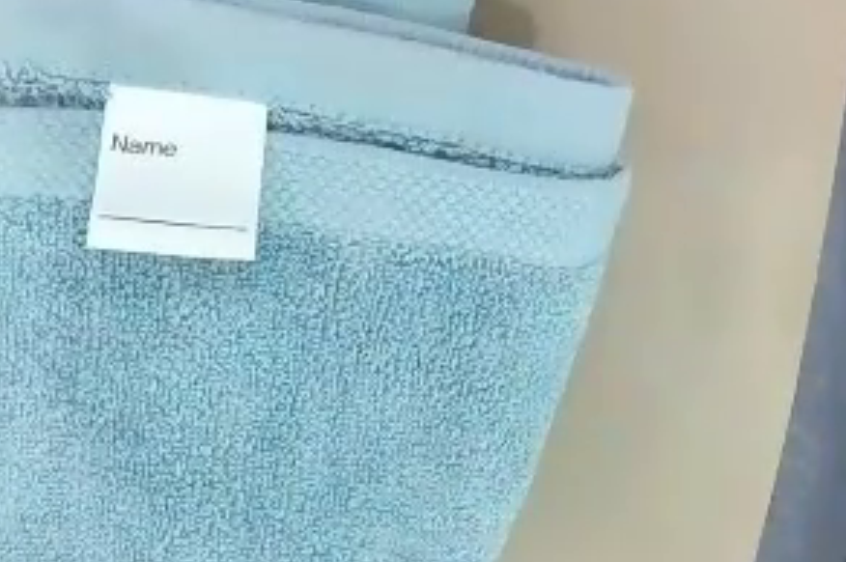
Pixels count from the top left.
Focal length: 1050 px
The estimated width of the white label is three centimetres.
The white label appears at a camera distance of twenty centimetres.
